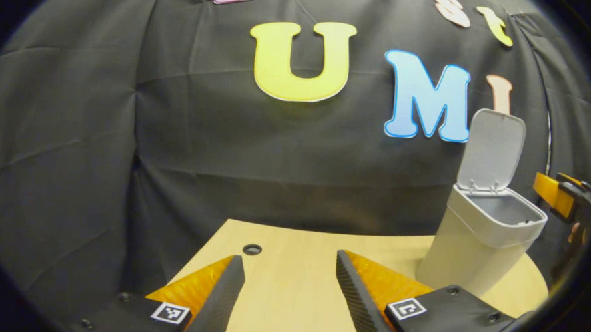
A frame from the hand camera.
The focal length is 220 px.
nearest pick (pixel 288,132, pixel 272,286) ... pixel 272,286
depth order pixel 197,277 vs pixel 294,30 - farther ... pixel 294,30
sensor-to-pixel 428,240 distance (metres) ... 0.583
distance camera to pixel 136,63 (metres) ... 0.594
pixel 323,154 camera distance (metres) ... 0.626
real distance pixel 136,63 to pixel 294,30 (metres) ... 0.652
